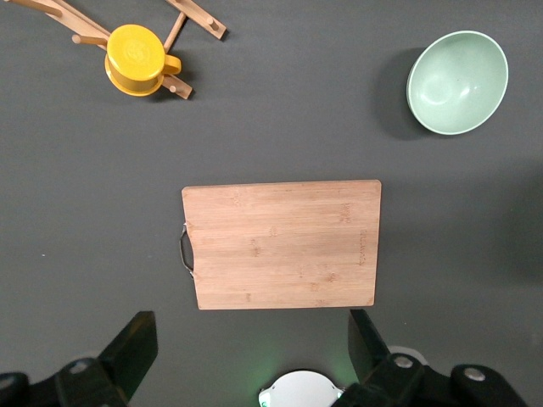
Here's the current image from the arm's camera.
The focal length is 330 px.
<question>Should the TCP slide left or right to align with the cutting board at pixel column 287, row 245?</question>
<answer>right</answer>
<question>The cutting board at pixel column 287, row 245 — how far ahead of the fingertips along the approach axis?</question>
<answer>~41.0 cm</answer>
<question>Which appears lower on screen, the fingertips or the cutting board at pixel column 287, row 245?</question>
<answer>the fingertips</answer>
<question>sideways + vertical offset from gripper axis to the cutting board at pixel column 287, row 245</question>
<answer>right 3.3 cm / down 4.1 cm</answer>
